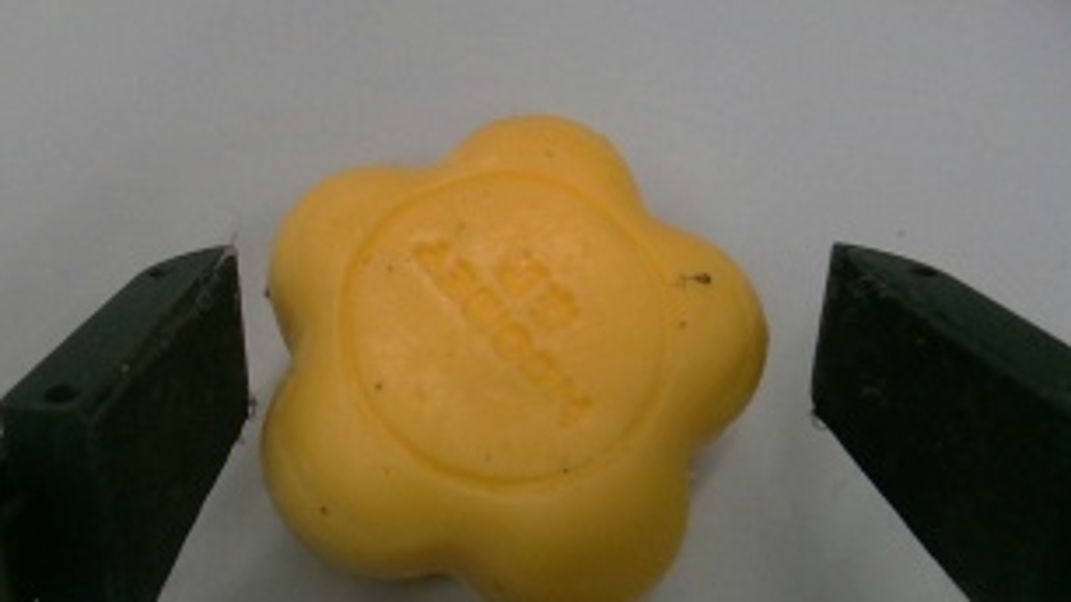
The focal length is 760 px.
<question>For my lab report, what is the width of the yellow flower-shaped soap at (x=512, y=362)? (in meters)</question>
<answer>0.058m</answer>
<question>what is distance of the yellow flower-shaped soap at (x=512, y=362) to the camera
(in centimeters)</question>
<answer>8.5cm</answer>
